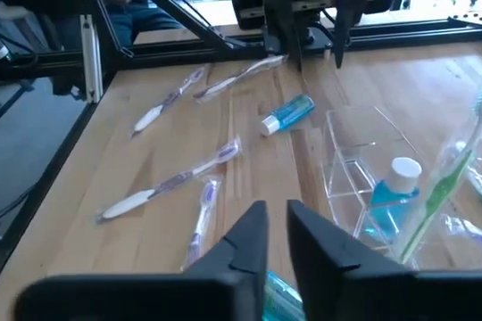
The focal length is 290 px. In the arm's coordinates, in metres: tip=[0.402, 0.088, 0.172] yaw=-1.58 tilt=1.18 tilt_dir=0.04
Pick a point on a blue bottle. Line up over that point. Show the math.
Blue bottle: at (394, 192)
Spot straight below the gripper: below the picture
Gap right in the picture: about 0.091 m
Gap up in the picture: about 0.083 m
Picture right, in the arm's axes = (cos(yaw), sin(yaw)) = (cos(-1.58), sin(-1.58)) = (-0.009, -1.000)
Picture up, in the arm's axes = (-sin(yaw), cos(yaw)) = (1.000, -0.009)
Move = gap right * picture right + gap up * picture up = 0.091 * (-0.009, -1.000) + 0.083 * (1.000, -0.009) = (0.082, -0.092) m
Target = tip + move = (0.402, 0.088) + (0.082, -0.092) = (0.484, -0.004) m
Distance to move = sqrt(0.082^2 + (-0.092)^2) = 0.123 m
Lined up already (within 0.02 m)? 0.123 >= 0.02, so no
